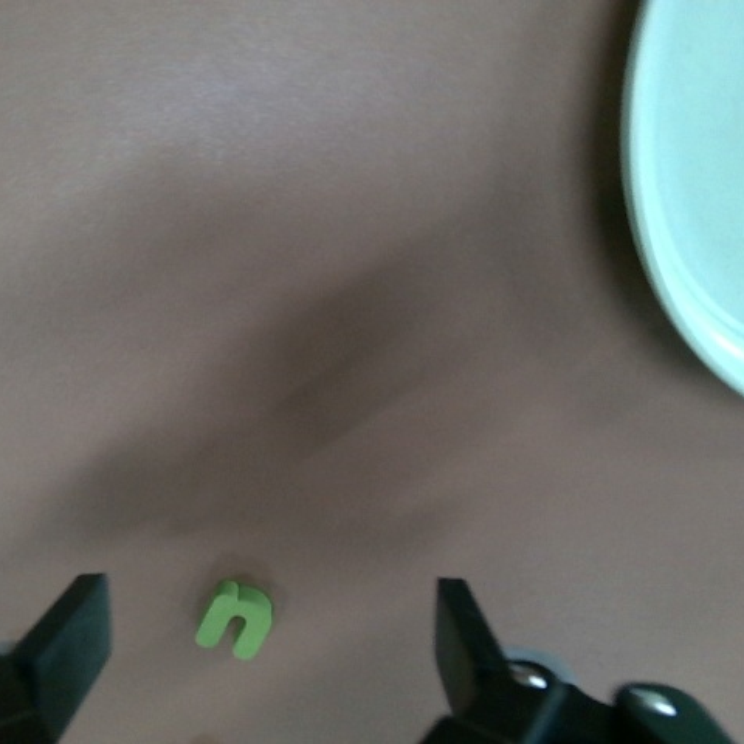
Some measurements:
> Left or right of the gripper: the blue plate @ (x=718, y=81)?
Right.
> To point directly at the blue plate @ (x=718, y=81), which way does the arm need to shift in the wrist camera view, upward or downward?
Up.
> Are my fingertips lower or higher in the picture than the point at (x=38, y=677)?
Higher.
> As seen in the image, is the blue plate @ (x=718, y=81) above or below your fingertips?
Above.
